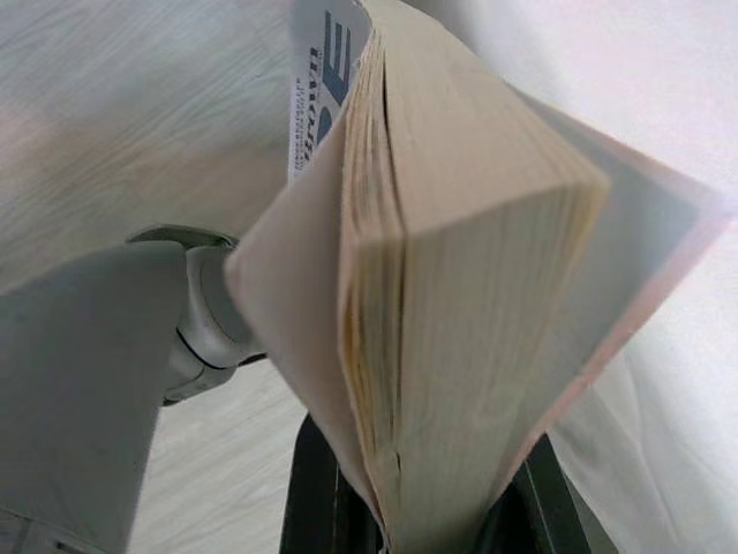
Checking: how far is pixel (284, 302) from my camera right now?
2.6 in
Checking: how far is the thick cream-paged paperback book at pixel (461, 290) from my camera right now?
2.2 in
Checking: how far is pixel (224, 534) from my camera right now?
29.4 in
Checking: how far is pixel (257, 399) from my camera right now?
27.4 in
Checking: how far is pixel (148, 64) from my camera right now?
22.4 in
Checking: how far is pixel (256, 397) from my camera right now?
27.3 in
